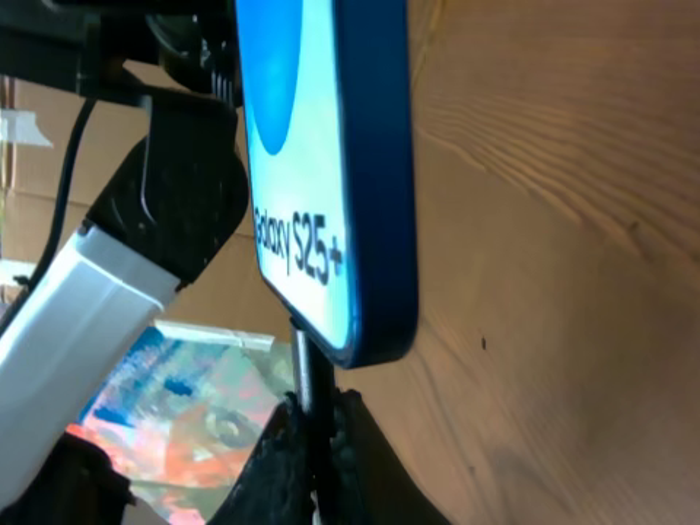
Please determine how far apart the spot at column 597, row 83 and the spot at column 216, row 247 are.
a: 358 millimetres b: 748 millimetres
a
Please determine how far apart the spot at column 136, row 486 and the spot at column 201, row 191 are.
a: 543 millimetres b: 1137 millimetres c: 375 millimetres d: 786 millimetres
b
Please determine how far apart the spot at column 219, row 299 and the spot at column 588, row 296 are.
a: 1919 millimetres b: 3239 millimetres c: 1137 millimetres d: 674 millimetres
d
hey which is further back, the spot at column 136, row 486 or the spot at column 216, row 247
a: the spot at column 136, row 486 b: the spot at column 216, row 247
a
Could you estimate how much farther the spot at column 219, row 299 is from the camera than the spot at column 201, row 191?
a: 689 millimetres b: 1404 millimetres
a
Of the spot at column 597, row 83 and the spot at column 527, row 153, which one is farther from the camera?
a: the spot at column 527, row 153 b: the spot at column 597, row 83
a
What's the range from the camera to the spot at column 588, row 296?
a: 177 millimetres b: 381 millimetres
b
